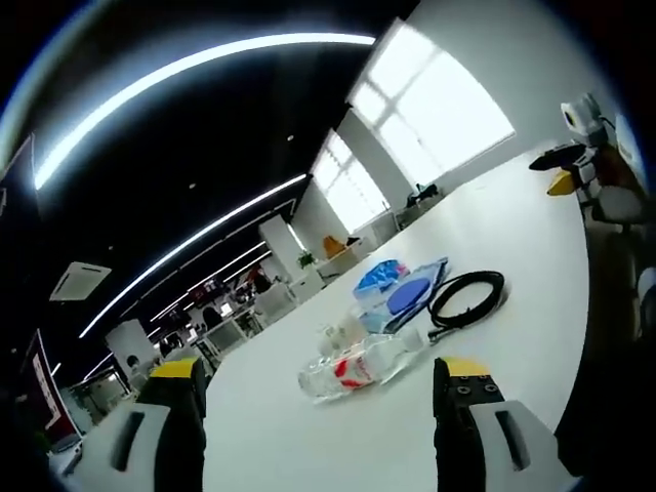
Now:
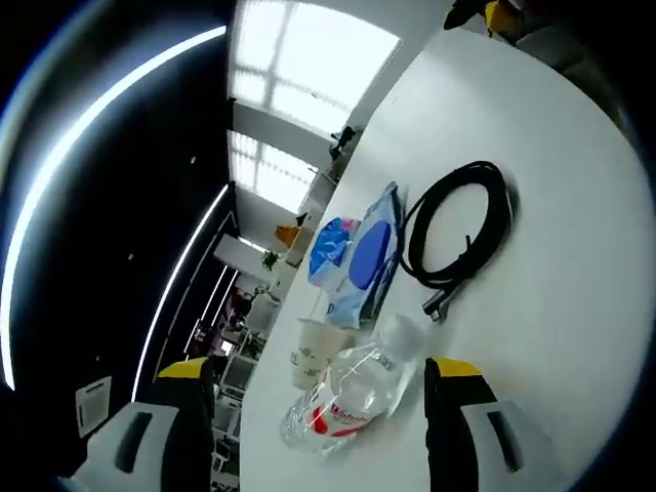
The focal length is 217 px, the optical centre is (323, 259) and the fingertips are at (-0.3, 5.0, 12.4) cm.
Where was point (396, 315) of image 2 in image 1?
[414, 328]
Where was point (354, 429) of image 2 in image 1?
[357, 384]
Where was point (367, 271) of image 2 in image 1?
[401, 304]
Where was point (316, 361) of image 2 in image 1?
[344, 340]
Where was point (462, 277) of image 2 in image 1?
[455, 326]
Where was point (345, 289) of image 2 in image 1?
[381, 308]
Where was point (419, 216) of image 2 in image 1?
[450, 287]
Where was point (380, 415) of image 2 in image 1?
[377, 381]
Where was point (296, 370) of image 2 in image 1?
[326, 339]
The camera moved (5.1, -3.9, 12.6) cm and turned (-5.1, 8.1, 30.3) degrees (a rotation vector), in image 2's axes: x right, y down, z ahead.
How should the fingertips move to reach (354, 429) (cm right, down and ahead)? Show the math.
In image 1: (357, 384)
Lens distortion: too large to triangulate
Depth by eye ≈ 14.0 cm
Right of the camera ≈ 2.6 cm
Down from the camera ≈ 14.4 cm
Offset = (right, down, depth) - fingertips = (2.6, 14.4, 14.0) - (-0.3, 5.0, 12.4) = (2.9, 9.4, 1.6) cm
Between the fingers? no
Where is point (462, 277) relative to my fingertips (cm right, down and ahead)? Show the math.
In image 1: (455, 326)
Lens distortion: too large to triangulate
Depth by eye ≈ 13.6 cm
Right of the camera ≈ 10.3 cm
Down from the camera ≈ 1.3 cm
Offset = (right, down, depth) - fingertips = (10.3, 1.3, 13.6) - (-0.3, 5.0, 12.4) = (10.6, -3.7, 1.2) cm
Between the fingers? no
